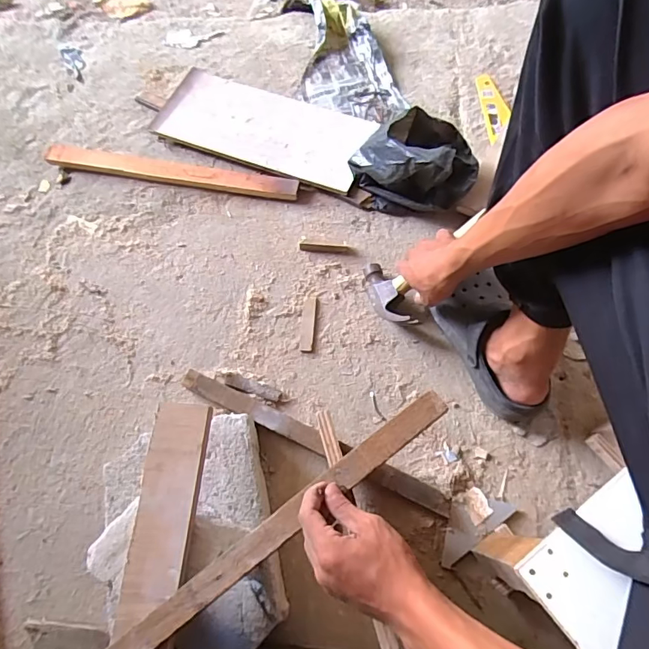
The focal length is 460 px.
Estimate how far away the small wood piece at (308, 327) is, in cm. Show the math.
Opposite edges: (310, 296), (306, 353)
True span ≈ 9.2 cm
Span in pixels = √((310 − 306)² + (353 − 296)²) = 57 px
Distance from the camera = focal length × true span ÷ span in pixels = 460 × 9.2 ÷ 57 = 74.2 cm
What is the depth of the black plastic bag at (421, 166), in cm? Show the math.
Opposite edges: (374, 206), (465, 139)
True span ≈ 18.7 cm
Span in pixels = √((465 − 374)² + (206 − 139)²) = 113 px
Distance from the camera = focal length × true span ÷ span in pixels = 460 × 18.7 ÷ 113 = 76.1 cm
